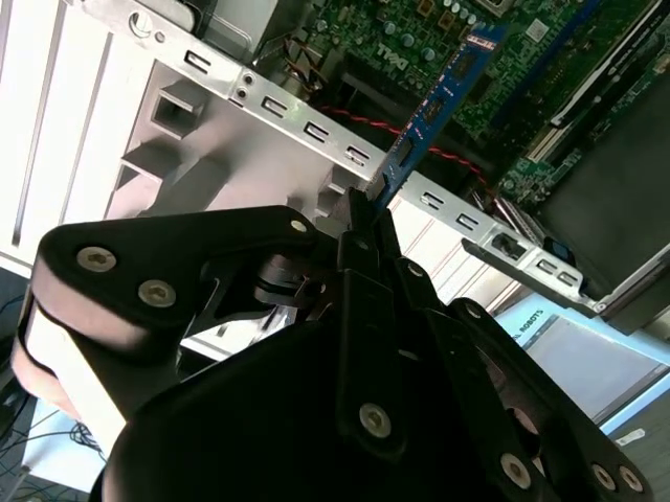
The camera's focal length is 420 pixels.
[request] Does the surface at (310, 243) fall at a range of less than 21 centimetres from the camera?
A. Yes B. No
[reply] A
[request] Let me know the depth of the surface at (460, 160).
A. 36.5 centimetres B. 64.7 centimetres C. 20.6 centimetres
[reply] C
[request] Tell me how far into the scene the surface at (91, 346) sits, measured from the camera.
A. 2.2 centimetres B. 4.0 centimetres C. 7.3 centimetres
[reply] C
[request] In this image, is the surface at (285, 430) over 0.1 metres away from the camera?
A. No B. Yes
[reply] A
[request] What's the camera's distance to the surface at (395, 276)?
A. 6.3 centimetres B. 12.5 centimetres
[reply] B
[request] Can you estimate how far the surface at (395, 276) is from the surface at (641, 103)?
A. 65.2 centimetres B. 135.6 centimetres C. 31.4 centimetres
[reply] C
